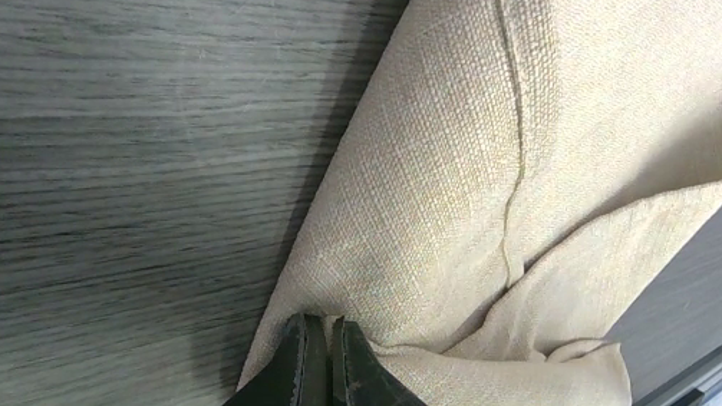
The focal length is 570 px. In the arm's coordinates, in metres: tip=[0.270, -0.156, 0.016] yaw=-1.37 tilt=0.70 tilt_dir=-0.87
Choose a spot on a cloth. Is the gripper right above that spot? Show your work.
Cloth: at (572, 99)
Where the gripper would land: (310, 312)
Offset right in the picture: about 0.101 m
Offset up in the picture: about 0.042 m
Picture right, in the arm's axes = (cos(yaw), sin(yaw)) = (cos(-1.37), sin(-1.37)) = (0.199, -0.980)
Picture up, in the arm's axes = (-sin(yaw), cos(yaw)) = (0.980, 0.199)
Move = offset right * picture right + offset up * picture up = 0.101 * (0.199, -0.980) + 0.042 * (0.980, 0.199) = (0.061, -0.091) m
Target = tip + move = (0.270, -0.156) + (0.061, -0.091) = (0.331, -0.247) m
Length of the move = sqrt(0.061^2 + (-0.091)^2) = 0.110 m
Lined up (within 0.02 m)? 0.110 >= 0.02, so no
